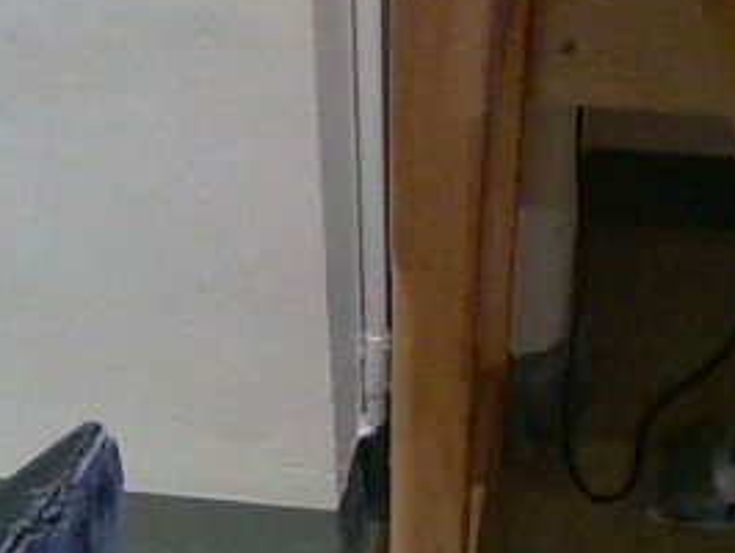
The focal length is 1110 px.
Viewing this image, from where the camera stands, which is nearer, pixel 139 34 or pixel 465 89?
pixel 465 89

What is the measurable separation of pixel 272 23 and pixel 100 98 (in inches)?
5.25

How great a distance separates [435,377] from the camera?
1.579 ft

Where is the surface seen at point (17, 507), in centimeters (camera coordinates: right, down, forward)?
(-2.7, 1.8, 8.8)

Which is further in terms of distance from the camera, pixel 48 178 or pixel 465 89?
pixel 48 178

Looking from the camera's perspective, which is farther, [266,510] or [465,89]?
[266,510]

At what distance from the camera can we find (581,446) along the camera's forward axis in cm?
114.2

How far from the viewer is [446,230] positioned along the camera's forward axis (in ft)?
1.440

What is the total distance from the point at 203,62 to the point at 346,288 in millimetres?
215

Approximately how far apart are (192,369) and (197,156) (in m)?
0.189

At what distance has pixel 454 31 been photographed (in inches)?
15.46

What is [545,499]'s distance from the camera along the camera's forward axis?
1080 millimetres

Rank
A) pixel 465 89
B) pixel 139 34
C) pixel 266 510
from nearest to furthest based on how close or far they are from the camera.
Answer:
1. pixel 465 89
2. pixel 139 34
3. pixel 266 510

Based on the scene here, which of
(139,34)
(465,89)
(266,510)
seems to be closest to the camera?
(465,89)

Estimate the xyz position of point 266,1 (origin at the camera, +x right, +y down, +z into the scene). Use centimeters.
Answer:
(-6.3, -17.6, 70.6)

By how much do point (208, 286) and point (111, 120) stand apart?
0.144m

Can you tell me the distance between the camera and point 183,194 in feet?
2.601

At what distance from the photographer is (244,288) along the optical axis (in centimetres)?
83.0

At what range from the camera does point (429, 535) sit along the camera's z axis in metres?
0.539

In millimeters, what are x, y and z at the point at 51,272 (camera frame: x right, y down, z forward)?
(-235, -4, 846)

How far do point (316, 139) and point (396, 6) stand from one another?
1.205ft

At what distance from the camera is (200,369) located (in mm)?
878

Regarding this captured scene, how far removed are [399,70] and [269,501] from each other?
2.007ft
